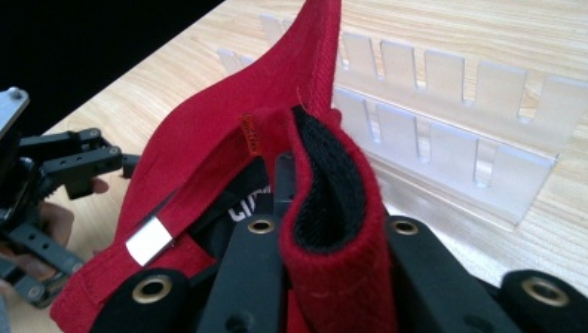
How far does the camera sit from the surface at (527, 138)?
24.1 centimeters
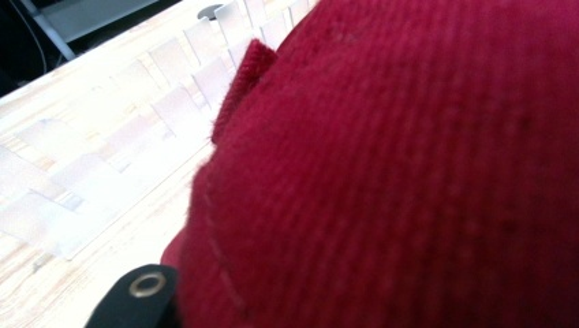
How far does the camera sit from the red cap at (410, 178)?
4.9 centimeters
